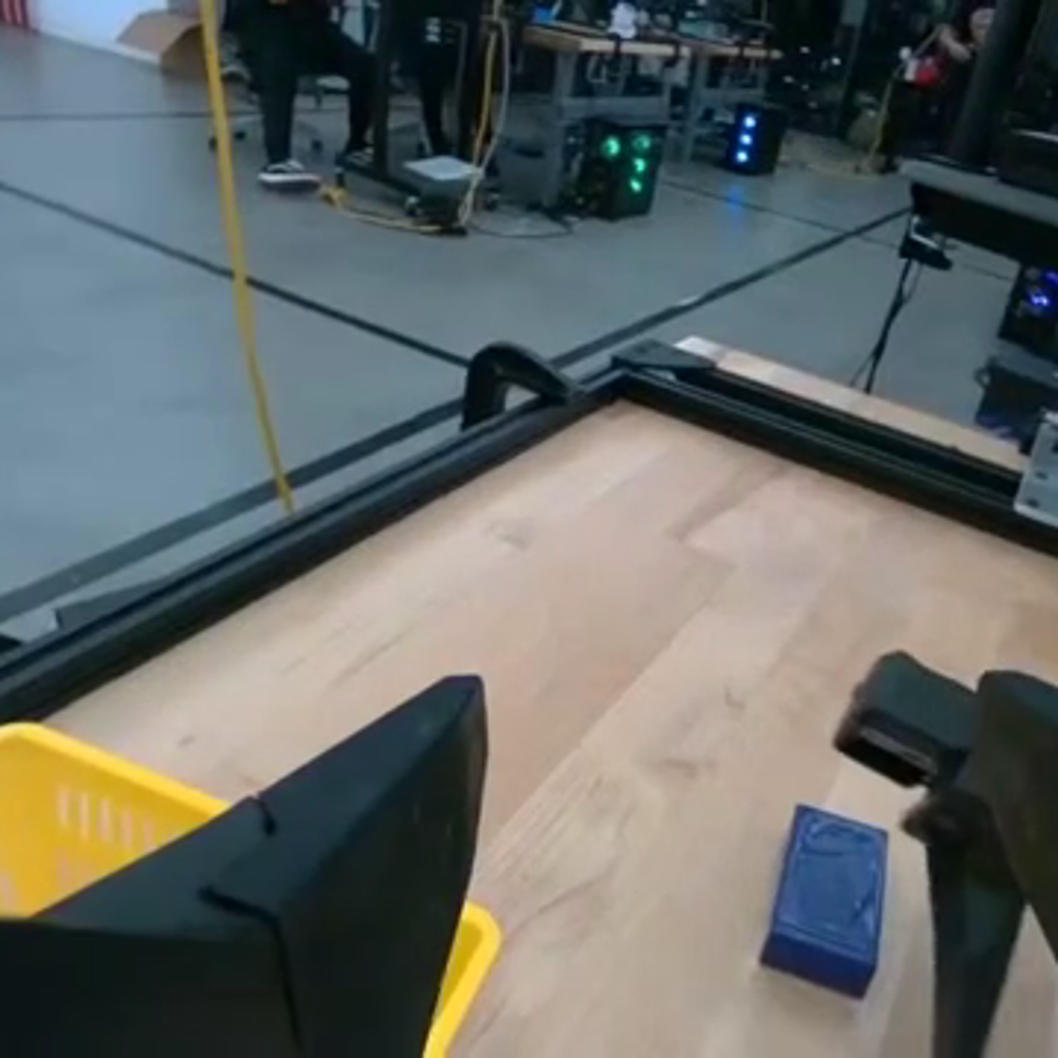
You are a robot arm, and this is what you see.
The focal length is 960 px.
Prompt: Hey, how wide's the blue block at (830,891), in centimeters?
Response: 3.3 centimeters

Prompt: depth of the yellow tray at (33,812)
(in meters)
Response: 0.263 meters

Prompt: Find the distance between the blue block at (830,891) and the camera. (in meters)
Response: 0.312 meters

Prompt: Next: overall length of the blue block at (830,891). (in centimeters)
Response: 5.8 centimeters

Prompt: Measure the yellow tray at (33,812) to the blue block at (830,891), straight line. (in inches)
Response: 9.4 inches

